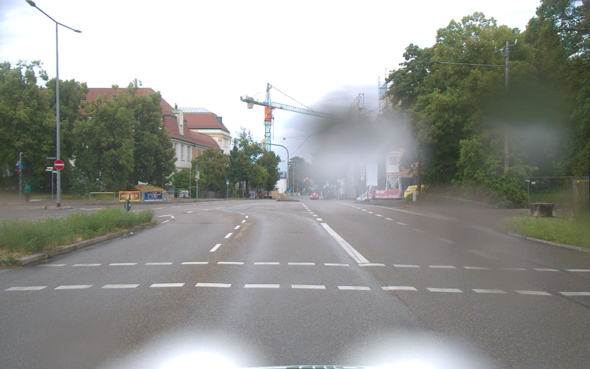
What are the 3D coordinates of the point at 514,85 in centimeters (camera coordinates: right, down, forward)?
(1632, -700, 3777)

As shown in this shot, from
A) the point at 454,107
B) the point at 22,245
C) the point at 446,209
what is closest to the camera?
the point at 22,245

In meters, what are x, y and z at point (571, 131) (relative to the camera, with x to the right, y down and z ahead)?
(11.69, -2.06, 21.39)

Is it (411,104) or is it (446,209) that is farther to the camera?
(411,104)

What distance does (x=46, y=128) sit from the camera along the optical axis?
4919 cm

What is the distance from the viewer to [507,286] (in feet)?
26.1

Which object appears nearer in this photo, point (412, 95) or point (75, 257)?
point (75, 257)

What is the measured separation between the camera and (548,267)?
9909 millimetres

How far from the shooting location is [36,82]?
51.0 metres

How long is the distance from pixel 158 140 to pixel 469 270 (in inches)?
2074

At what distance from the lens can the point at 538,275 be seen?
9038mm

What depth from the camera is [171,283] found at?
7.59m

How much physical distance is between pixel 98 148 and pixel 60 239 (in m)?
40.9

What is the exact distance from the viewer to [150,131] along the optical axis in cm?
5865

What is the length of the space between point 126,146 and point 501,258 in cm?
4432

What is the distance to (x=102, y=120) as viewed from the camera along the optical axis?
50.9 m

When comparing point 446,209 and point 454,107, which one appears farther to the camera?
point 454,107

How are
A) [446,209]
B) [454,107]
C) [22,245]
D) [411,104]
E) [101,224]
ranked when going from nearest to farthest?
[22,245]
[101,224]
[446,209]
[454,107]
[411,104]

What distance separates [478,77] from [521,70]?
12.9 ft

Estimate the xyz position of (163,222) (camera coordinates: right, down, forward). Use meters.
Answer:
(-5.70, 1.63, 20.69)

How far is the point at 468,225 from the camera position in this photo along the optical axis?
2007 cm

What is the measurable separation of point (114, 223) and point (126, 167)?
3786 centimetres

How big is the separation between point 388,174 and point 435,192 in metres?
25.4
